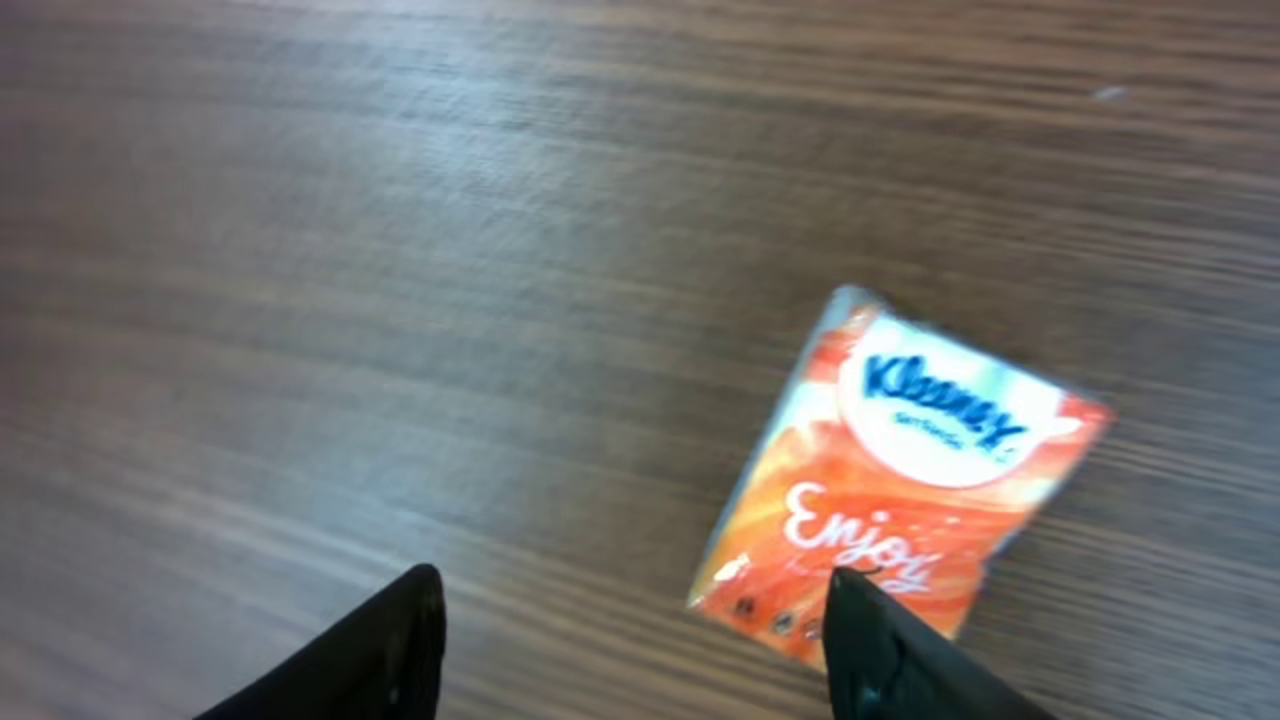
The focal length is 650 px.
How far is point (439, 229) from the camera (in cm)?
16.4
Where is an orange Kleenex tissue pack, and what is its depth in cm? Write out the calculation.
Pixel: (905, 477)
Edges: (760, 439), (993, 555)
Size in pixels = √((993 − 760)² + (555 − 439)²) = 260 px
Real size ≈ 4.8 cm
Depth = focal length × real size ÷ size in pixels = 650 × 4.8 ÷ 260 = 12.0 cm
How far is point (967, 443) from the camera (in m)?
0.115
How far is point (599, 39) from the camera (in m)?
0.146
